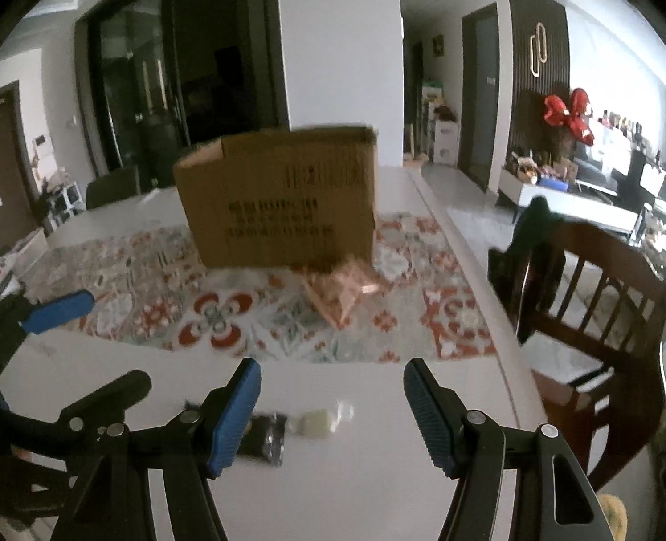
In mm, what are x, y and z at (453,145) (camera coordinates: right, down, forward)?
(1520, -1609, 2995)

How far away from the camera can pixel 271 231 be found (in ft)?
1.012

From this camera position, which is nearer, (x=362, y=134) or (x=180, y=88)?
(x=362, y=134)

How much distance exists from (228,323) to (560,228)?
0.486 m

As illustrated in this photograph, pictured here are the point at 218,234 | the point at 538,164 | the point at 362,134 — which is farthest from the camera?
the point at 538,164

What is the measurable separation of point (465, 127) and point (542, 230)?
127.05 inches

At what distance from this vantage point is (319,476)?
0.493 feet

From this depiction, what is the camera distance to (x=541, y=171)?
1625 millimetres

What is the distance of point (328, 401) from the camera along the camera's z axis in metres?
0.199

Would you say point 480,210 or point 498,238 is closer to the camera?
point 498,238

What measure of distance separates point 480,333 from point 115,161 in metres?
2.303

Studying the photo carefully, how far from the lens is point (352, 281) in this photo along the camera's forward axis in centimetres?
26.5

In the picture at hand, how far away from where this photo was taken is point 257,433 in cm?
16.7

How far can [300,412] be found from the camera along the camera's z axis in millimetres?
192

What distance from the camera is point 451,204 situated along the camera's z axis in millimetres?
2202

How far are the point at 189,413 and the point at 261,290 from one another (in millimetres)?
246

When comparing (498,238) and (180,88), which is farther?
(498,238)

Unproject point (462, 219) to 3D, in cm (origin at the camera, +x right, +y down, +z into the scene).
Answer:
(101.7, -41.5, 197.4)

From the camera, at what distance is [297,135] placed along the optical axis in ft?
1.197

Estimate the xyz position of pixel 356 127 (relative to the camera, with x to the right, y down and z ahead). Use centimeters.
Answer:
(3.3, -20.4, 35.3)

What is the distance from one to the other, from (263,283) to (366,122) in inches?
49.03

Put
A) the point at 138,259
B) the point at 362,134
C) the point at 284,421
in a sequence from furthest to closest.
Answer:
the point at 138,259 > the point at 362,134 > the point at 284,421

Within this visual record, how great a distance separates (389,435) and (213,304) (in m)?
0.235
